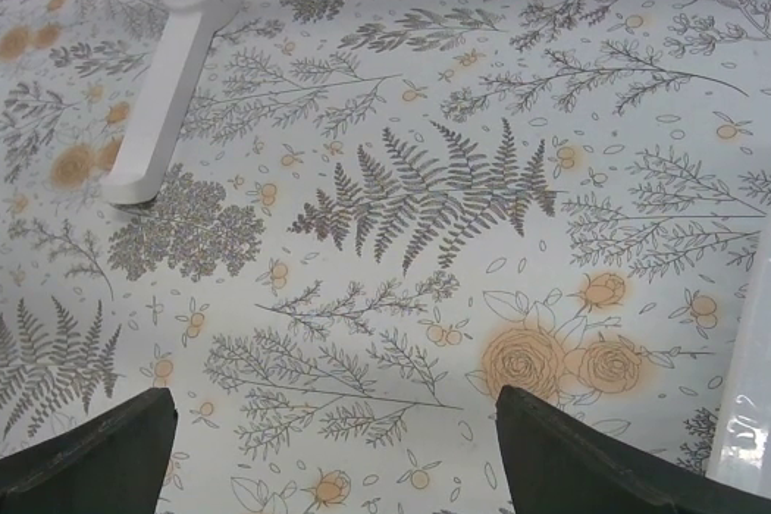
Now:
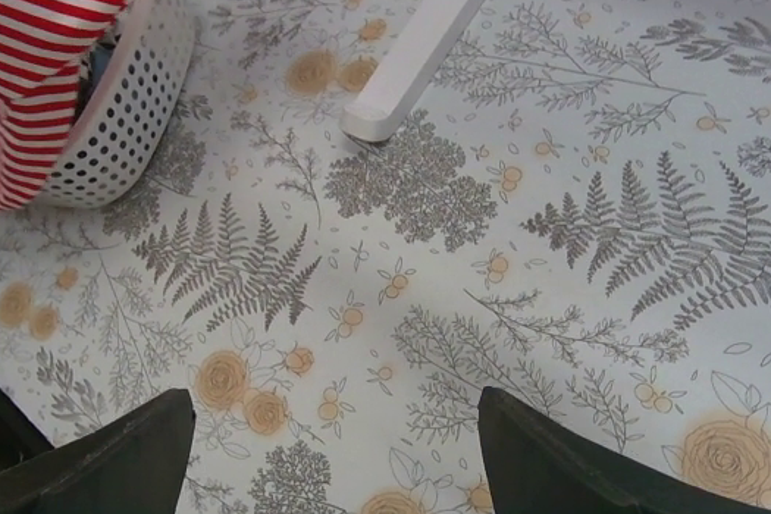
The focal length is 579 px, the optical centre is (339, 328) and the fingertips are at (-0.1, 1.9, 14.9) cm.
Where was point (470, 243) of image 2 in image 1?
[249, 261]
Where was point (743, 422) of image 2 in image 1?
[522, 325]
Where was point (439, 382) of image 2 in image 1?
[257, 397]
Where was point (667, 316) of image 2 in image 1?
[432, 260]
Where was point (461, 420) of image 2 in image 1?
[287, 424]
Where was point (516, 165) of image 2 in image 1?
[269, 181]
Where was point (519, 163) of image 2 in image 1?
[271, 179]
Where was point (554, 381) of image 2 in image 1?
[357, 354]
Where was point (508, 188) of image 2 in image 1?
[269, 203]
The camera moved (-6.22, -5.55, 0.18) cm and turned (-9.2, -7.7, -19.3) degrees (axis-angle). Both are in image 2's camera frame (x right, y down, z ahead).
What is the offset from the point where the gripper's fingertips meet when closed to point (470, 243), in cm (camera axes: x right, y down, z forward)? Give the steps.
In image 1: (249, 261)
Lens distortion: small
Corrected for the turn = (249, 261) rotated by (9.2, 7.7, 19.3) degrees = (368, 153)
Disparity in x = 368 − 470 = -102 px
Pixels from centre = 368 − 339 = 29 px
Depth = (focal length × move right − pixels from centre × move ahead) ÷ disparity = (579 × (-6.22) − 29 × 0.18) ÷ (-102) = (-3601.38 − 5.22) ÷ (-102) = -3606.6 ÷ (-102) = 35.4 cm
Right of the camera = (x − centre x) × depth ÷ focal length = (470 − 339) × 35.4 ÷ 579 = 8.0 cm
Down from the camera = (y − centre y) × depth ÷ focal length = (243 − 328) × 35.4 ÷ 579 = -5.2 cm
From the fingertips = (right, down, depth) − fingertips = (8.0, -5.2, 35.4) − (-0.1, 1.9, 14.9) = (8.1, -7.1, 20.5) cm
Between the fingers? no
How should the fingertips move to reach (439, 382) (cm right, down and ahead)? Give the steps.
In image 1: (257, 397)
Lens distortion: small
Corrected for the turn = (257, 397) rotated by (9.2, 7.7, 19.3) degrees = (332, 287)
Disparity in x = 332 − 439 = -107 px
Pixels from centre = 332 − 339 = -7 px
Depth = (focal length × move right − pixels from centre × move ahead) ÷ disparity = (579 × (-6.22) − (-7) × 0.18) ÷ (-107) = (-3601.38 − (-1.26)) ÷ (-107) = -3600.12 ÷ (-107) = 33.6 cm
Right of the camera = (x − centre x) × depth ÷ focal length = (439 − 339) × 33.6 ÷ 579 = 5.8 cm
Down from the camera = (y − centre y) × depth ÷ focal length = (382 − 328) × 33.6 ÷ 579 = 3.1 cm
From the fingertips = (right, down, depth) − fingertips = (5.8, 3.1, 33.6) − (-0.1, 1.9, 14.9) = (5.9, 1.2, 18.7) cm
Between the fingers? no
